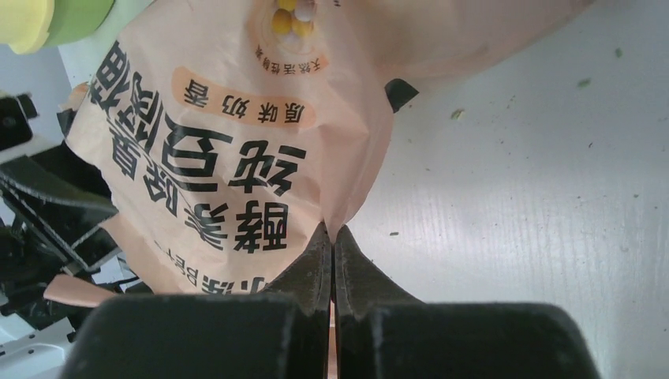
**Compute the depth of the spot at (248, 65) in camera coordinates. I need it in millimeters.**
129

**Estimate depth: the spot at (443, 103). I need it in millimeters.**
196

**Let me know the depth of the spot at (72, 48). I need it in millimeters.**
588

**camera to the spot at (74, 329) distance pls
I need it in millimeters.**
433

